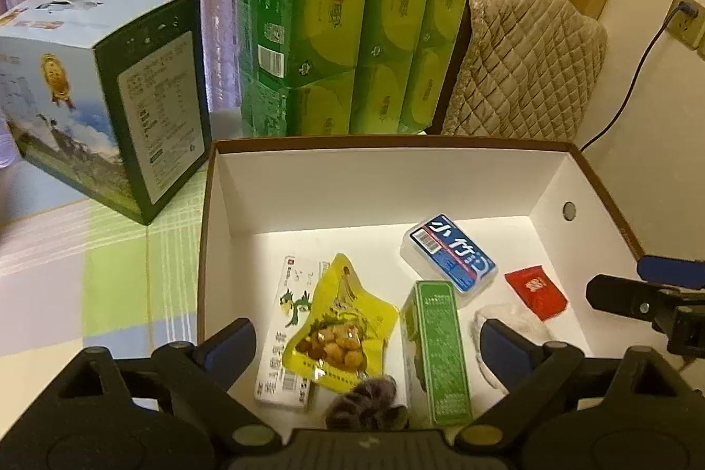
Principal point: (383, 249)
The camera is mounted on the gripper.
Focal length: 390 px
**Question:** Estimate the offset from the camera to the yellow pouch in meters, expressed along x right, y down, z forward.
**Answer:** (-0.022, 0.087, 0.282)

